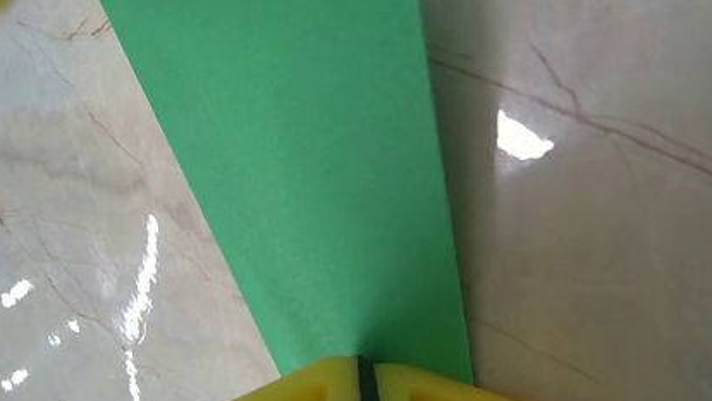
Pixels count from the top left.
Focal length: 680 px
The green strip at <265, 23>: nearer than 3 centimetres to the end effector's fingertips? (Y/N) N.
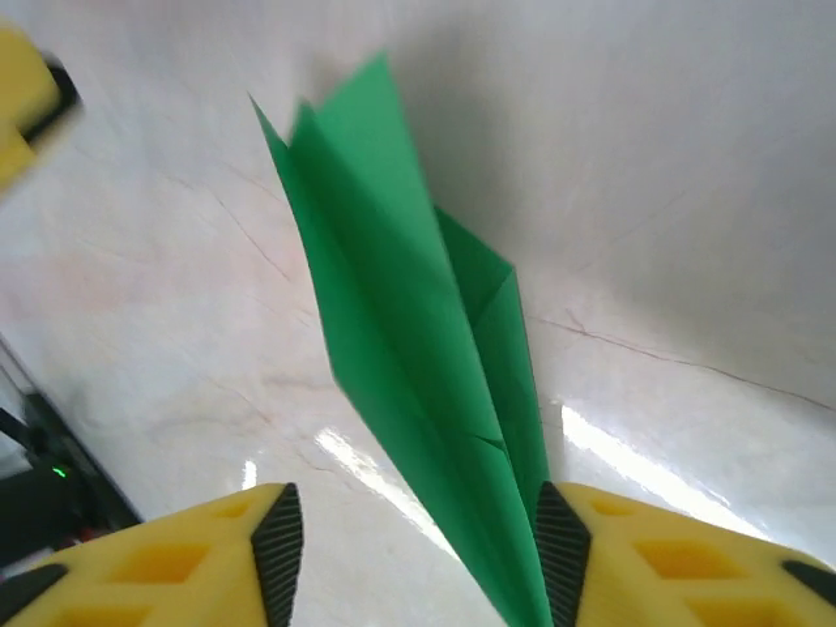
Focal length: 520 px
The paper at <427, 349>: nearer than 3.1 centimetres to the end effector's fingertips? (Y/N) N.
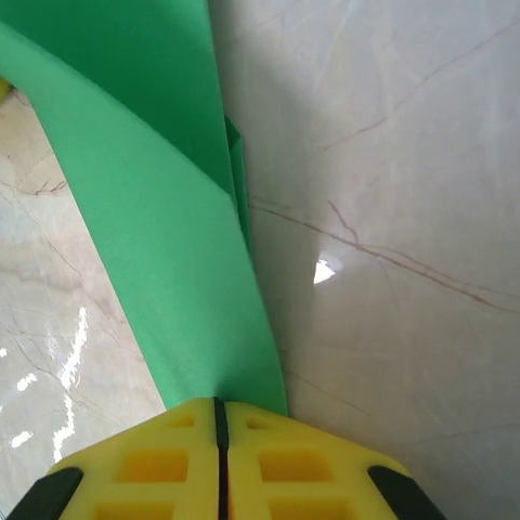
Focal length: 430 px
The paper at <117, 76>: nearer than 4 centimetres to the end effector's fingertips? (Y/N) N.
